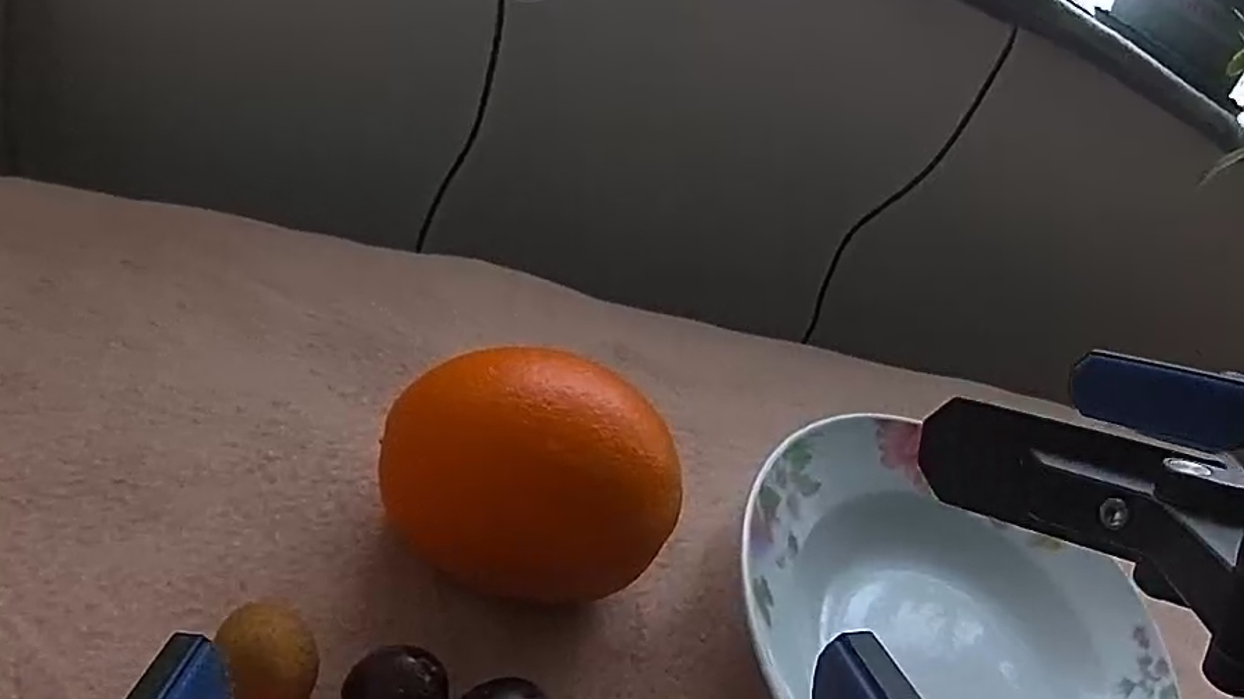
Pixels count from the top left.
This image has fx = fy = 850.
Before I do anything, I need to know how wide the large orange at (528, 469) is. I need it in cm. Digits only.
7.3

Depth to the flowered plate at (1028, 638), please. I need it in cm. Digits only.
25.4

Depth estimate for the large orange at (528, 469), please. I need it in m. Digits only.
0.191

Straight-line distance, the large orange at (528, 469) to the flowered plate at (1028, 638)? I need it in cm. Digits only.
20.0

